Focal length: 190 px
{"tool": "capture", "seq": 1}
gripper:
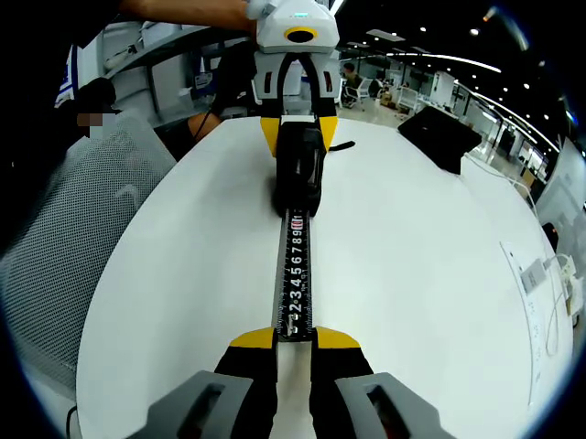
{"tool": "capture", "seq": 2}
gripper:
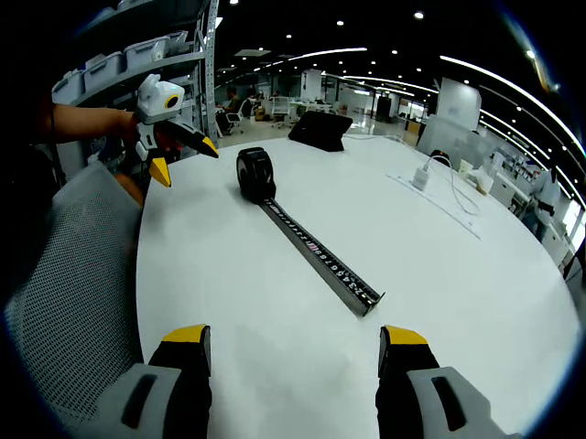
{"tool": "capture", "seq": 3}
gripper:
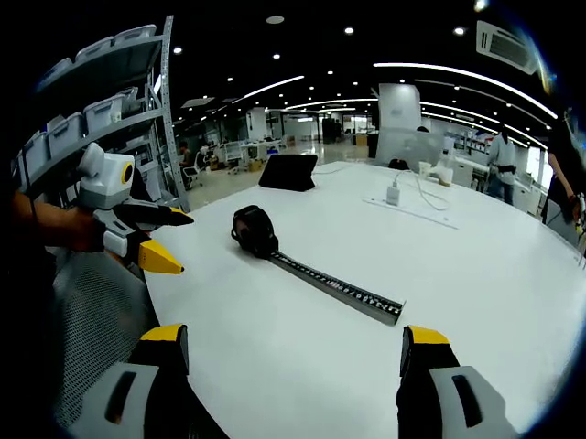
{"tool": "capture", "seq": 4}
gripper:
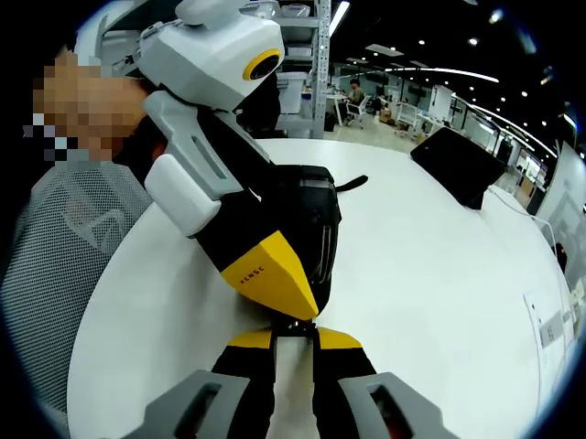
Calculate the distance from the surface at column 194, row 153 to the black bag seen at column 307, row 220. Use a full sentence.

Measured in 3D, the distance from the surface at column 194, row 153 to the black bag seen at column 307, row 220 is 6.0cm.

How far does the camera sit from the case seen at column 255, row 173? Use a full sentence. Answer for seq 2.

From the lens, the case seen at column 255, row 173 is about 29.5cm away.

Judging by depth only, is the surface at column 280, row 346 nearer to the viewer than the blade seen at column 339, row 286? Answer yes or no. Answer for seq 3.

yes

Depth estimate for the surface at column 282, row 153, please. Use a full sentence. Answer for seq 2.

The distance between the camera and the surface at column 282, row 153 comes out to 54.8cm.

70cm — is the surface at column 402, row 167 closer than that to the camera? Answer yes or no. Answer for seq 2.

yes

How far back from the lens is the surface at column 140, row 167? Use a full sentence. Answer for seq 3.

The range from the camera to the surface at column 140, row 167 is 80.1cm.

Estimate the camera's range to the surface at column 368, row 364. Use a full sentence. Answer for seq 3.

Looking through the camera, the surface at column 368, row 364 is about 16.2cm away.

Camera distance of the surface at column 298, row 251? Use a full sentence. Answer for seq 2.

The surface at column 298, row 251 lies at roughly 24.3cm from the camera.

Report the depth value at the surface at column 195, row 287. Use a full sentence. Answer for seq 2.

From the lens, the surface at column 195, row 287 is about 19.1cm away.

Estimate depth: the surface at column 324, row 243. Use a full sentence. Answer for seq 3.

Judging by eye, the surface at column 324, row 243 is 37.1cm from the camera.

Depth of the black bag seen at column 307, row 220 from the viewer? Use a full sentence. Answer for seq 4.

The estimated depth of the black bag seen at column 307, row 220 from the camera is 9.4cm.

